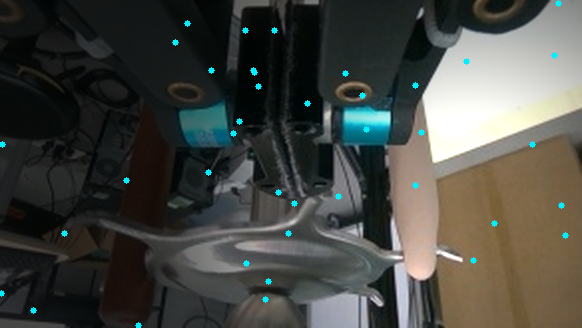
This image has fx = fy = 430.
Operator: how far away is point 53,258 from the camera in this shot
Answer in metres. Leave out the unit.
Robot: 1.42
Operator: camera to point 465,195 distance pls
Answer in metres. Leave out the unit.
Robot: 2.10
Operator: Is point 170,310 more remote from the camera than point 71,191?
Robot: Yes
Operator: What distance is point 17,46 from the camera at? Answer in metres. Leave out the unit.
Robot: 1.15
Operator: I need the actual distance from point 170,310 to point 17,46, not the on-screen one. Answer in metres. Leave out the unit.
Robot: 2.55
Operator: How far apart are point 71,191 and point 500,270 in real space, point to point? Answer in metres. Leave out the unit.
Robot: 2.22
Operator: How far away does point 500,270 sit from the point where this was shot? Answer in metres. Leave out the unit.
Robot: 1.84
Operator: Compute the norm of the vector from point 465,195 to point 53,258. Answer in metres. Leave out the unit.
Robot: 1.76
